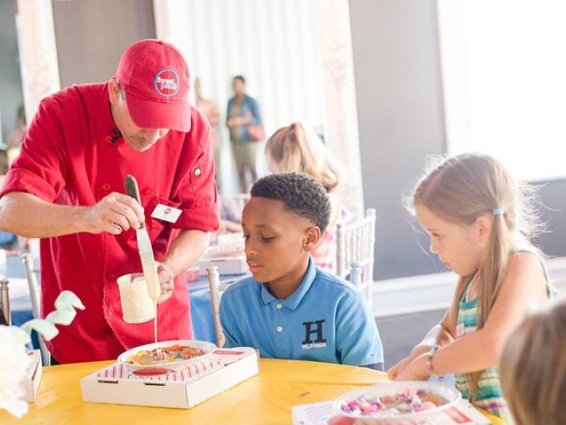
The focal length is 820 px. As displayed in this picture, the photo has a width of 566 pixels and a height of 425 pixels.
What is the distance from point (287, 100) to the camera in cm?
526

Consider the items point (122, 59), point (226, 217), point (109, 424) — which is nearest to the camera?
point (109, 424)

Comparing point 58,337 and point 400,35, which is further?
point 400,35

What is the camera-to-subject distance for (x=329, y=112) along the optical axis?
16.9 feet

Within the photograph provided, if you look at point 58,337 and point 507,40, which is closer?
point 58,337

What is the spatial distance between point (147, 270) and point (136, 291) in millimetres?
48

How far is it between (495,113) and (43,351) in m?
3.96

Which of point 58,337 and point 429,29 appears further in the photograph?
point 429,29

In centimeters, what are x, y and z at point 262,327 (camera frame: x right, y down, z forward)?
(-5, 27, 194)

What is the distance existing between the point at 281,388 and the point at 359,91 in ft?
12.7

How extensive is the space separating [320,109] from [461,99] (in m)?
0.91

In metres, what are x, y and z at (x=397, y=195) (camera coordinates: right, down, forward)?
(0.75, -0.11, 5.36)

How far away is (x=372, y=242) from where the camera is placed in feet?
11.6

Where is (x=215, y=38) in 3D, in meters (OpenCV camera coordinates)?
(-0.42, -1.08, 5.11)

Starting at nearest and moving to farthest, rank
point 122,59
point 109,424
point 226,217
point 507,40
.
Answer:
1. point 109,424
2. point 122,59
3. point 226,217
4. point 507,40

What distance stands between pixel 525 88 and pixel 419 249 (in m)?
1.37

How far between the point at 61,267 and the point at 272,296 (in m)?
0.54

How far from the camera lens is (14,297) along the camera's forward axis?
290cm

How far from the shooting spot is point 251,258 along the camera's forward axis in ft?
6.45

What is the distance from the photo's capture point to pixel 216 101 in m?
5.14

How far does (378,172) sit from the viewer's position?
531cm

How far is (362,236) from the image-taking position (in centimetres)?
338

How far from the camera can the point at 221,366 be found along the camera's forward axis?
1558 millimetres
